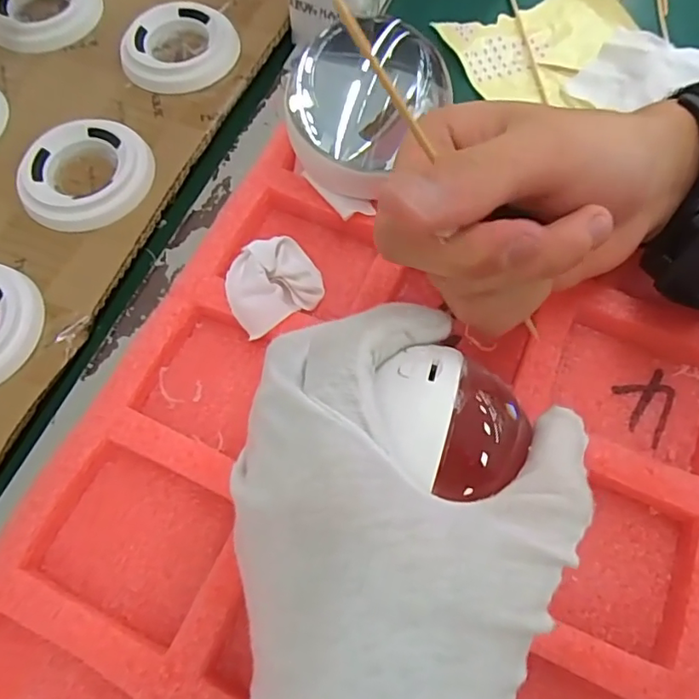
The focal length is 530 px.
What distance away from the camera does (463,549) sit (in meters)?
0.13

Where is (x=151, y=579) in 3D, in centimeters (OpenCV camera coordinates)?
(-7.6, 8.8, 20.5)

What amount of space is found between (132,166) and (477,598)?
0.27 meters

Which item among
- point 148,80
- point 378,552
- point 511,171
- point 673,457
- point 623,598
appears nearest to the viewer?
point 378,552

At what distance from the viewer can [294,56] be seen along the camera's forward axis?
1.126 ft

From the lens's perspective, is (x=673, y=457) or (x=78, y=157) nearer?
(x=673, y=457)

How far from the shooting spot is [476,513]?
0.14m

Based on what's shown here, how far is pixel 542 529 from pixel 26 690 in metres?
0.19

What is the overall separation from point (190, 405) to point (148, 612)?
81mm

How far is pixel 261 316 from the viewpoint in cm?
23.5

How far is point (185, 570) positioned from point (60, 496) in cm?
5.7

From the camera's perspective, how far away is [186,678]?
18.0cm

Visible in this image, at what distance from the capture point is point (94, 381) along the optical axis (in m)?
0.26

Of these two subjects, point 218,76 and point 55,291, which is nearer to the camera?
point 55,291

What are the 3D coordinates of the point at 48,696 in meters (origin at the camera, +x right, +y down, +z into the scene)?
(-0.107, 0.123, 0.190)

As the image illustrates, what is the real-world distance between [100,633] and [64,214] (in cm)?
20.3

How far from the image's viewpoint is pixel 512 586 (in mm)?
133

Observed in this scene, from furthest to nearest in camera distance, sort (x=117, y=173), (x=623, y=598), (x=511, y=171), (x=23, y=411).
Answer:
(x=117, y=173)
(x=23, y=411)
(x=623, y=598)
(x=511, y=171)

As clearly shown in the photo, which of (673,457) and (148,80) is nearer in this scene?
(673,457)

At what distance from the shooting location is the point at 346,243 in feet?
0.89

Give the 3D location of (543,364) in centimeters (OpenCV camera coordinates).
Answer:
(8.2, 0.7, 22.4)

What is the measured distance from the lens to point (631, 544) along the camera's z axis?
20.8 centimetres

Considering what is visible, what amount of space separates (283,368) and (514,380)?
4.16 inches
